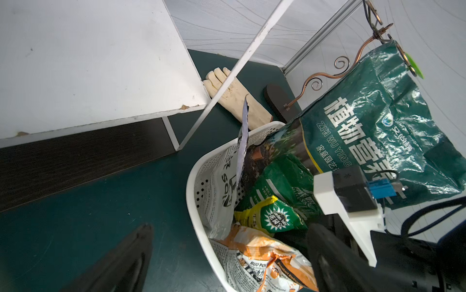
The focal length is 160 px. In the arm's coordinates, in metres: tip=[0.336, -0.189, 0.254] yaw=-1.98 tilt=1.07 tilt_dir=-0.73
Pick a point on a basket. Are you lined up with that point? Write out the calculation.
Basket: at (203, 168)
Spot straight below the gripper: (158, 238)
Error right in the picture ≈ 0.042 m
Error up in the picture ≈ 0.101 m
Picture right, in the arm's axes = (cos(yaw), sin(yaw)) = (cos(-1.98), sin(-1.98)) = (-0.398, -0.917)
Picture up, in the arm's axes = (-sin(yaw), cos(yaw)) = (0.917, -0.398)
Move = error right · picture right + error up · picture up = 0.042 · (-0.398, -0.917) + 0.101 · (0.917, -0.398) = (0.076, -0.079) m
Target = tip + move = (0.336, -0.189) + (0.076, -0.079) = (0.412, -0.268) m
Distance to move = √(0.076² + (-0.079)²) = 0.110 m
Lined up (within 0.02 m)? 0.110 ≥ 0.02, so no
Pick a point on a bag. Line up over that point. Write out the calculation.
Bag: at (369, 126)
Spot straight below the gripper: (158, 238)
Error right in the picture ≈ 0.210 m
Error up in the picture ≈ 0.128 m
Picture right, in the arm's axes = (cos(yaw), sin(yaw)) = (cos(-1.98), sin(-1.98)) = (-0.398, -0.917)
Picture up, in the arm's axes = (-sin(yaw), cos(yaw)) = (0.917, -0.398)
Move = error right · picture right + error up · picture up = 0.210 · (-0.398, -0.917) + 0.128 · (0.917, -0.398) = (0.034, -0.244) m
Target = tip + move = (0.336, -0.189) + (0.034, -0.244) = (0.370, -0.433) m
Distance to move = √(0.034² + (-0.244)²) = 0.246 m
Lined up before the move (within 0.02 m)? 0.246 ≥ 0.02, so no
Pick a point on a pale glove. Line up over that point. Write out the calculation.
Pale glove: at (232, 99)
Spot straight below the gripper: (158, 238)
Error right in the picture ≈ 0.129 m
Error up in the picture ≈ 0.330 m
Picture right, in the arm's axes = (cos(yaw), sin(yaw)) = (cos(-1.98), sin(-1.98)) = (-0.398, -0.917)
Picture up, in the arm's axes = (-sin(yaw), cos(yaw)) = (0.917, -0.398)
Move = error right · picture right + error up · picture up = 0.129 · (-0.398, -0.917) + 0.330 · (0.917, -0.398) = (0.251, -0.250) m
Target = tip + move = (0.336, -0.189) + (0.251, -0.250) = (0.587, -0.439) m
Distance to move = √(0.251² + (-0.250)²) = 0.354 m
Lined up before the move (within 0.02 m)? 0.354 ≥ 0.02, so no
